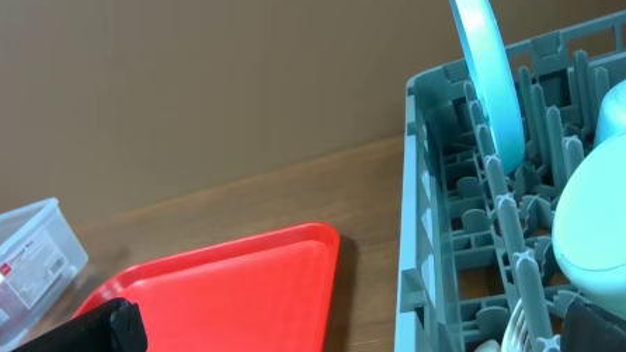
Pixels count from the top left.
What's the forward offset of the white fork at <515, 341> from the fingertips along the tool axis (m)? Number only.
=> 0.109
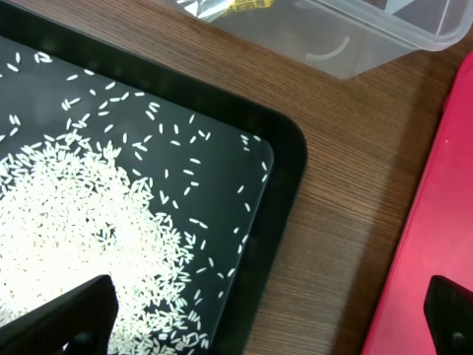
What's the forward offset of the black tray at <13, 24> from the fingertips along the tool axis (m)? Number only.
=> 0.120
